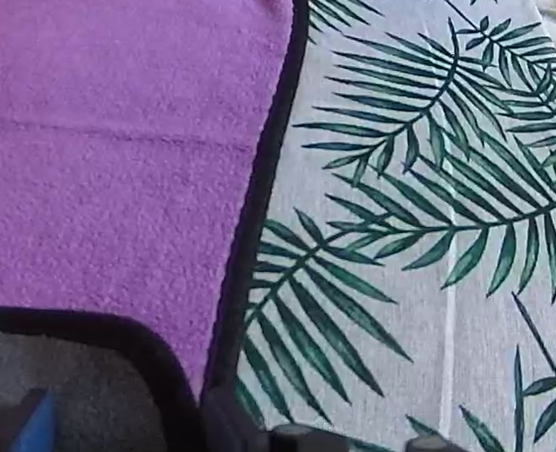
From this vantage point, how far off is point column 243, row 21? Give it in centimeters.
roughly 30.3 cm
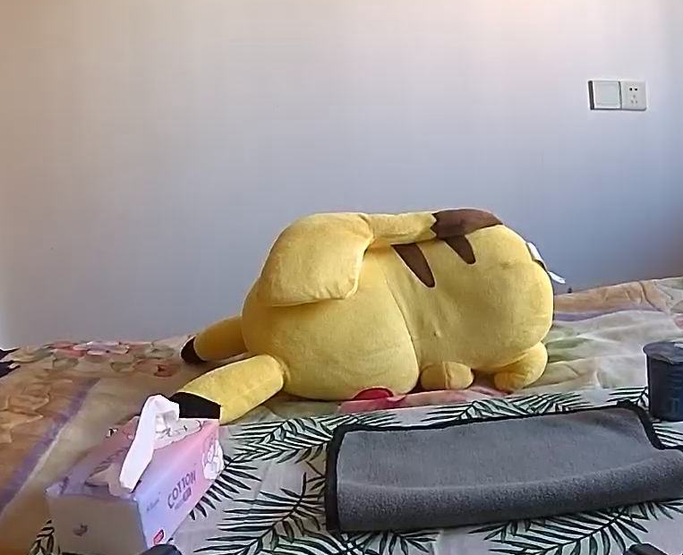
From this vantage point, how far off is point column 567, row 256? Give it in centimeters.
roughly 182.6 cm
